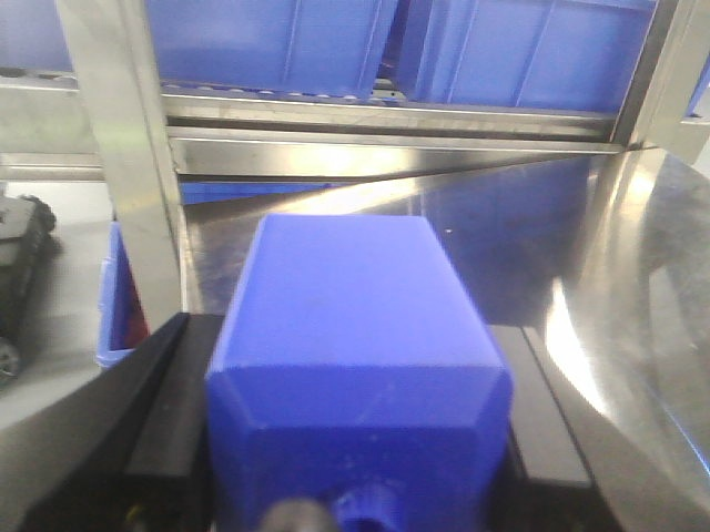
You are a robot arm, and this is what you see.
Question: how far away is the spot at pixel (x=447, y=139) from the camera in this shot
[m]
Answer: 0.642 m

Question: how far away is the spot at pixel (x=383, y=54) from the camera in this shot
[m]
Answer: 0.690 m

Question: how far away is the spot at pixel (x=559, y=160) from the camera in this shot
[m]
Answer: 0.678 m

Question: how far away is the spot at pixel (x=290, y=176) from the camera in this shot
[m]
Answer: 0.582 m

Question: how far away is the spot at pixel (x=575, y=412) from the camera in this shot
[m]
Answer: 0.086 m

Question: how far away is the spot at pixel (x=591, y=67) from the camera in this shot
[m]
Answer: 0.686 m

